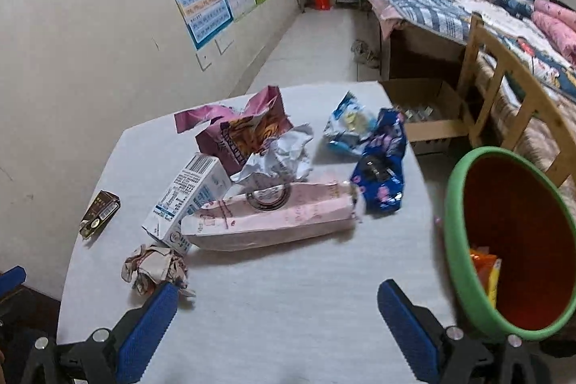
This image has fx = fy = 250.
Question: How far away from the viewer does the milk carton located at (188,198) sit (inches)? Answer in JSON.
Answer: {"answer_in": 9.7}

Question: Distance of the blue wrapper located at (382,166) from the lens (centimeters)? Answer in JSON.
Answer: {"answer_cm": 24.8}

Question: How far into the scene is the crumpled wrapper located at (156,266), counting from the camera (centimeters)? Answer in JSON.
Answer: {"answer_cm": 20.3}

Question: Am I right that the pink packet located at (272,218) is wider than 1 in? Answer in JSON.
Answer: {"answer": true}

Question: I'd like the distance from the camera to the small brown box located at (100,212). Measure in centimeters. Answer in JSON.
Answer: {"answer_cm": 31.9}

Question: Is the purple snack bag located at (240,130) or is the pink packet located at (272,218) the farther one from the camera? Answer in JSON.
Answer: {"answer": "purple snack bag"}

